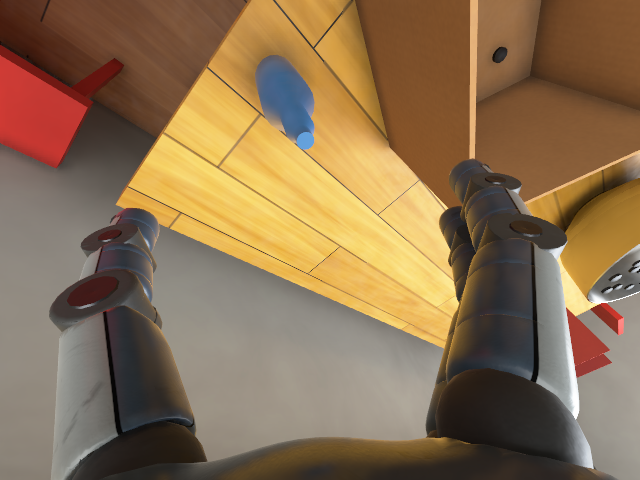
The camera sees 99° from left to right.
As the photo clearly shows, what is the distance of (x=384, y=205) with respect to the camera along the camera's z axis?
0.683 meters

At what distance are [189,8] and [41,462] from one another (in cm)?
119.0

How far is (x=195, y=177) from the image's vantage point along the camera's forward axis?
0.521 m

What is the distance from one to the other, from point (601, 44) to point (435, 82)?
32.5cm

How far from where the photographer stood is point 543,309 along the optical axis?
50 millimetres

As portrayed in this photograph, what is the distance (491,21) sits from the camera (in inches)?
17.91

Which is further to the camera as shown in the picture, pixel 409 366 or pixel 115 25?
pixel 409 366

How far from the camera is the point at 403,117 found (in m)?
0.427

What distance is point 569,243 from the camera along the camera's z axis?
0.830 metres

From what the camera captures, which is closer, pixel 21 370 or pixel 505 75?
pixel 21 370

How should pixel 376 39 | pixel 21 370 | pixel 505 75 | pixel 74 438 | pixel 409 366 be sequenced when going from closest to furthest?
pixel 74 438 → pixel 376 39 → pixel 21 370 → pixel 505 75 → pixel 409 366

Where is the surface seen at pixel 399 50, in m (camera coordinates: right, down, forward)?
(0.098, -0.234, 0.339)

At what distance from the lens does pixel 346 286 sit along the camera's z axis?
2.884ft

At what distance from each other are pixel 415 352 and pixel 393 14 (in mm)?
1761

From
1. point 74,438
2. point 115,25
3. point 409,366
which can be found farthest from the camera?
point 409,366

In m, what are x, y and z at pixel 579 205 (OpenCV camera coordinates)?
(0.832, -0.111, 0.881)

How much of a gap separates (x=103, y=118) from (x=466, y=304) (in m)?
1.289

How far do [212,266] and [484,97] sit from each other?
0.845 m

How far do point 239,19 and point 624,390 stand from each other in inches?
136.66

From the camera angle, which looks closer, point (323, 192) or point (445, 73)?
point (445, 73)

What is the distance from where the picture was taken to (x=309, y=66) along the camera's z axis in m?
0.442

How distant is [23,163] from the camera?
654 millimetres

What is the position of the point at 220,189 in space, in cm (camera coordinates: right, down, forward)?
(-19.9, -10.1, 55.0)
